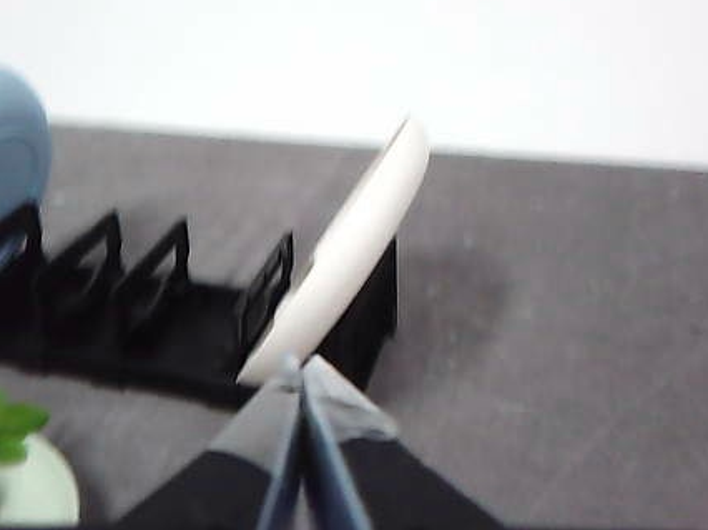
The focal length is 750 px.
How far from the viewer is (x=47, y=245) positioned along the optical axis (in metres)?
0.681

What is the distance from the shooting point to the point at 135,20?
0.854 m

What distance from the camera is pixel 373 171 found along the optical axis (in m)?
0.399

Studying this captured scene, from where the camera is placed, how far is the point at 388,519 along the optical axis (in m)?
0.082

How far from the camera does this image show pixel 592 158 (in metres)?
0.803

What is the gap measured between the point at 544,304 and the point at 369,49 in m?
0.368

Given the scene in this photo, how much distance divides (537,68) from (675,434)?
0.429 metres

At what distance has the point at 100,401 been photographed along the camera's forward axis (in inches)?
19.49

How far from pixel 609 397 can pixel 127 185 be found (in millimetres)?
527

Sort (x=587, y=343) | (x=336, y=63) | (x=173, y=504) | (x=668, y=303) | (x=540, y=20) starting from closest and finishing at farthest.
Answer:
(x=173, y=504) → (x=587, y=343) → (x=668, y=303) → (x=540, y=20) → (x=336, y=63)

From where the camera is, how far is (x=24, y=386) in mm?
508

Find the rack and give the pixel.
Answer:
(107, 306)

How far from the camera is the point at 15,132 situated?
52.0 centimetres

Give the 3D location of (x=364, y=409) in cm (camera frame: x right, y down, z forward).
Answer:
(0.2, 2.1, 11.1)

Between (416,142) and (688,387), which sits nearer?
(416,142)

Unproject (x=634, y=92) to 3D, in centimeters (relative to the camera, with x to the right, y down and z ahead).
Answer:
(27.6, -17.2, 75.9)

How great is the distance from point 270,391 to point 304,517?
23mm

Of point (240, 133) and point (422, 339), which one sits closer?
point (422, 339)
